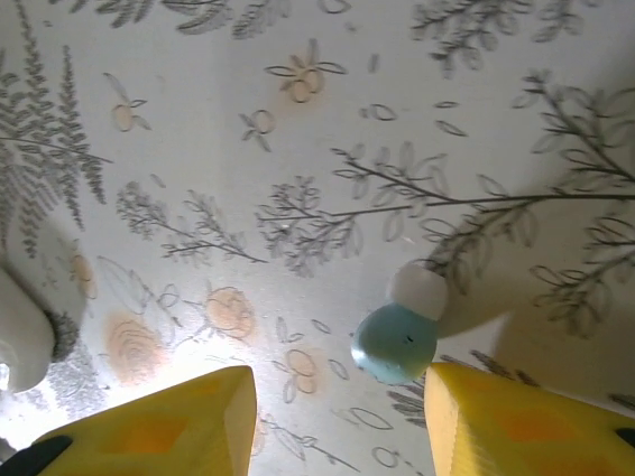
Operator: Figure out the three-component gripper-frame offset to the earbud at (395, 339). (in centimetres)
Robot: Measured from the fingertips in the gripper frame, the earbud at (395, 339) lies 1.1 cm right, 1.1 cm up and 0.2 cm forward.
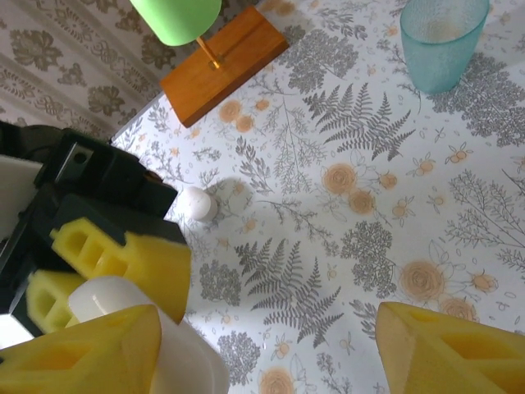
Operator: Figure out the three-component gripper-frame offset to the cup at (440, 29). (in centimetres)
Robot: Measured from the fingertips in the gripper frame, the cup at (440, 29) lies 19.4 cm right, 9.1 cm up and 32.2 cm forward.
